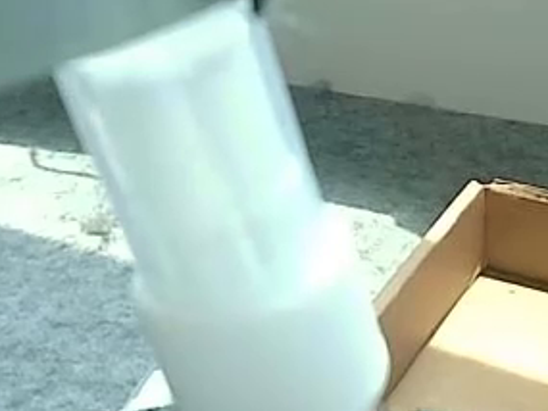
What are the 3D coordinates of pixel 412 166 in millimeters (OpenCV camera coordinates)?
(70, -20, 436)

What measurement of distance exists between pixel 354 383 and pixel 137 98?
0.039 m

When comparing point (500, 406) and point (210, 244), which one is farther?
point (500, 406)

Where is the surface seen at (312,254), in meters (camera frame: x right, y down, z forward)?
(0.004, 0.005, 0.092)

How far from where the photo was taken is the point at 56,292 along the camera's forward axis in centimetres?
36.7

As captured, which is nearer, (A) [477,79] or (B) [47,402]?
(B) [47,402]

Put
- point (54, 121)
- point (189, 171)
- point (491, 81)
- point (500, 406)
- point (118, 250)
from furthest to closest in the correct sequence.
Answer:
point (54, 121) → point (491, 81) → point (118, 250) → point (500, 406) → point (189, 171)

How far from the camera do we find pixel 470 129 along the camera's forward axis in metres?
0.464

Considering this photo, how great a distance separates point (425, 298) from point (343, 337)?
21.5 centimetres

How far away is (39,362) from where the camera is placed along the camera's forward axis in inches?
12.99

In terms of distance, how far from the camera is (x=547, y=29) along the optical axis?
43.8 centimetres

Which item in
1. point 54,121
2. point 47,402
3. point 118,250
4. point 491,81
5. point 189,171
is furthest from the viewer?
point 54,121

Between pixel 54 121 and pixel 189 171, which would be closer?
pixel 189 171

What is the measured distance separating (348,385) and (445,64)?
15.70 inches

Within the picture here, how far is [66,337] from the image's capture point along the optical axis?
34.1 centimetres

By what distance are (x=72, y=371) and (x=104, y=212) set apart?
111mm

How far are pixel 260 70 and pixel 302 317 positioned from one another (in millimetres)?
26

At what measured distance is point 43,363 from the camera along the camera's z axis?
0.329 m

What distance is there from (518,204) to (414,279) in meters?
0.069

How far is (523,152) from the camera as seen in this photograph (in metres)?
0.439

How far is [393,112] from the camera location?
0.489 m

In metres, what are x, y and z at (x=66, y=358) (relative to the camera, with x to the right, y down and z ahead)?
(-0.078, 0.058, 0.331)

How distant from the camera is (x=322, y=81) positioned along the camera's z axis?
51.9 cm
